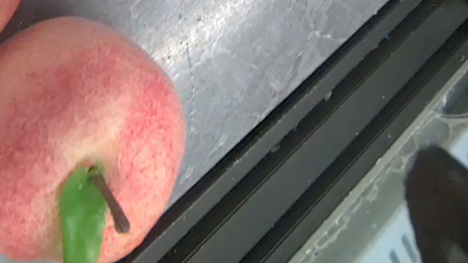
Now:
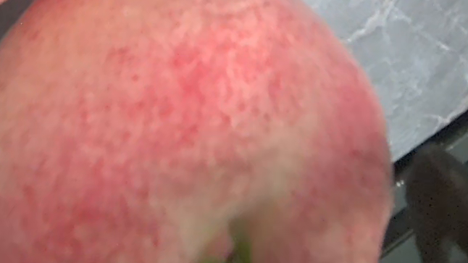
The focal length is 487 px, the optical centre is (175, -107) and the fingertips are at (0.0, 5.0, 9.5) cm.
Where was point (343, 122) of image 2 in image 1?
[146, 97]
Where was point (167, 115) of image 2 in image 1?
[54, 98]
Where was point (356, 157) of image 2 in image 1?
[155, 114]
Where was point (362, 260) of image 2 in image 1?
[162, 167]
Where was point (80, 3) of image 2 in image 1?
[11, 56]
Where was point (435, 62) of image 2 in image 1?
[250, 77]
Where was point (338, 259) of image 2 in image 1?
[149, 166]
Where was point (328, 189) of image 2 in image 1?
[139, 130]
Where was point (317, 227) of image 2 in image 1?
[135, 150]
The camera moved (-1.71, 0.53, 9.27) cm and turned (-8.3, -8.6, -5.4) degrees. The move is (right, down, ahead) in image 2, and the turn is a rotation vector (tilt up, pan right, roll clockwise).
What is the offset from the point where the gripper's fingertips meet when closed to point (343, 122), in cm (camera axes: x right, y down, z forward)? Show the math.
Same point in image 1: (146, 97)
Lens distortion: small
With the camera's turn undone = (146, 97) rotated by (8.3, 8.6, 5.4) degrees = (204, 18)
Parallax in x = 204 − 343 = -139 px
Pixels from centre = 204 − 175 = 29 px
Depth = (focal length × move right − pixels from centre × move ahead) / parallax = (487 × (-1.71) − 29 × 9.27) / (-139) = (-832.77 − 268.83) / (-139) = -1101.6 / (-139) = 7.9 cm
Right of the camera ≈ 2.7 cm
Down from the camera ≈ 3.5 cm
Offset = (right, down, depth) − fingertips = (2.7, 3.5, 7.9) − (0.0, 5.0, 9.5) = (2.7, -1.5, -1.6) cm
Is that point where the fingertips would close? no
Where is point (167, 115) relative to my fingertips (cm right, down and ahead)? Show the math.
Same point in image 1: (54, 98)
Lens distortion: small, but non-square pixels can throw off triangulation
Estimated depth ≈ 6.7 cm
Right of the camera ≈ -0.1 cm
Down from the camera ≈ 2.8 cm
Offset = (right, down, depth) − fingertips = (-0.1, 2.8, 6.7) − (0.0, 5.0, 9.5) = (-0.1, -2.2, -2.8) cm
Is that point where the fingertips would close? no
